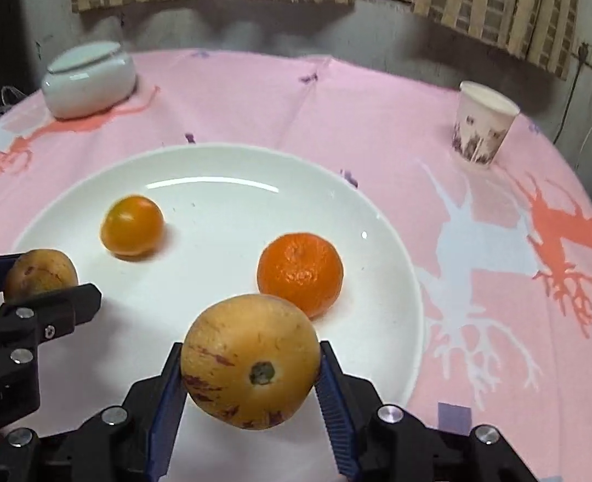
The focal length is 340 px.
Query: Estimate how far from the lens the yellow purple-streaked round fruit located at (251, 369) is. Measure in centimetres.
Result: 9.5
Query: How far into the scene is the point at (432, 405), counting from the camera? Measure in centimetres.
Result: 16.3
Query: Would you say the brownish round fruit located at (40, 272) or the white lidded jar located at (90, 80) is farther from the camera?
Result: white lidded jar
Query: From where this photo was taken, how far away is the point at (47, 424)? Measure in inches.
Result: 4.6
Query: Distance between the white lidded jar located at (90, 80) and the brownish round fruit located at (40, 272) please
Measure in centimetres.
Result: 34.1
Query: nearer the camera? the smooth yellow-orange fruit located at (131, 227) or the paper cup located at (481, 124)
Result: smooth yellow-orange fruit
